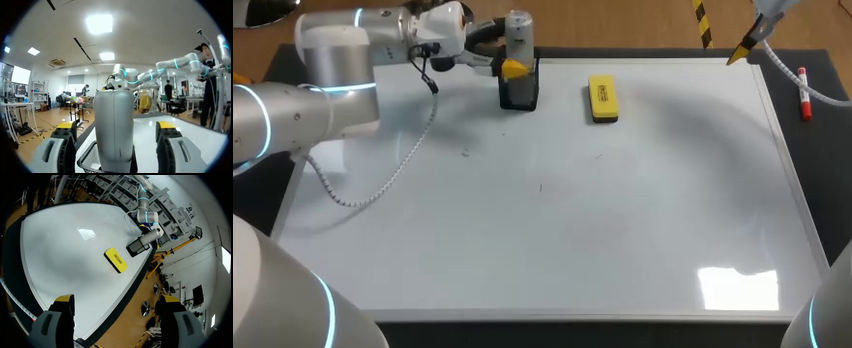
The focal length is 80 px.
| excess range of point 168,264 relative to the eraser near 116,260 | 1934 millimeters |
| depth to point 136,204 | 1532 millimeters |
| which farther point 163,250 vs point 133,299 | point 163,250 |
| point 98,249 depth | 306 millimeters |
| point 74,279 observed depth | 207 millimeters |
